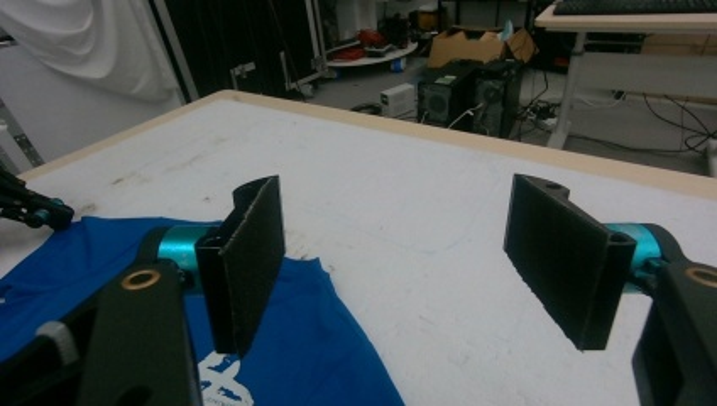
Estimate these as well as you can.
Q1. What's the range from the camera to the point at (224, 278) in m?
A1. 0.07

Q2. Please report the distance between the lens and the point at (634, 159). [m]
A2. 1.57

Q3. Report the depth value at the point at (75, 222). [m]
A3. 0.44

